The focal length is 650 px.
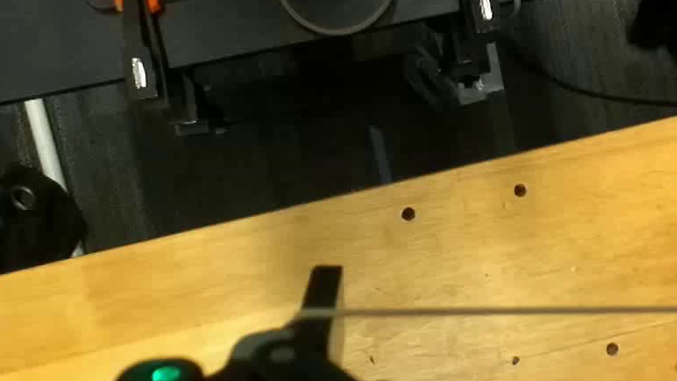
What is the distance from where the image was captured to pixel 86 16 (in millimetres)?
443

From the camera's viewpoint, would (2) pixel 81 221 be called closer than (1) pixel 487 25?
No

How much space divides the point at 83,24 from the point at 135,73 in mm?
62

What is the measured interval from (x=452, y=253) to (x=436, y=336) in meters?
0.060

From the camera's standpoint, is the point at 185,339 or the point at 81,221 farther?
the point at 81,221

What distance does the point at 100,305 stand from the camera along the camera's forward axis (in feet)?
1.506

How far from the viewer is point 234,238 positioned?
452mm

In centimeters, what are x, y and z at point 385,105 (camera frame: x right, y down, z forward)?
(8.2, -14.8, 113.3)

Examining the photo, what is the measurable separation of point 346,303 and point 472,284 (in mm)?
89

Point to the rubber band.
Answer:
(552,310)

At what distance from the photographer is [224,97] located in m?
1.147

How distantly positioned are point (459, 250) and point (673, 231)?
15.0 centimetres

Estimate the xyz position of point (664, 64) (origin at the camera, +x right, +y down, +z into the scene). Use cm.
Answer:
(57.5, -22.3, 110.4)

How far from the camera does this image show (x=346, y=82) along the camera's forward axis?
113.3 cm

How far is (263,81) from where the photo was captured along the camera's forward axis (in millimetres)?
1141

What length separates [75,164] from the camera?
3.845 ft

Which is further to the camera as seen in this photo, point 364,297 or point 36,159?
point 36,159

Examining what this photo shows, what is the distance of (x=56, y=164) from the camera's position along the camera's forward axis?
46.05 inches
